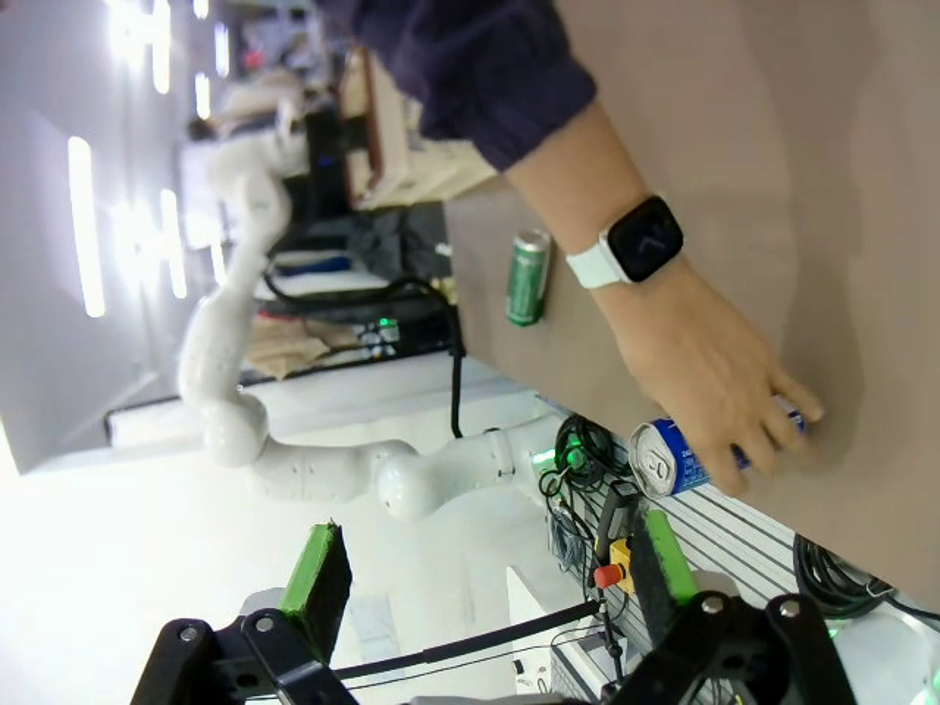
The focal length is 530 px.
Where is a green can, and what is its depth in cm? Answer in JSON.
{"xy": [530, 276], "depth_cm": 69.1}
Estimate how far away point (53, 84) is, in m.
1.74
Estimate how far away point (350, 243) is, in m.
1.65
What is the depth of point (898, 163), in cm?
22.7
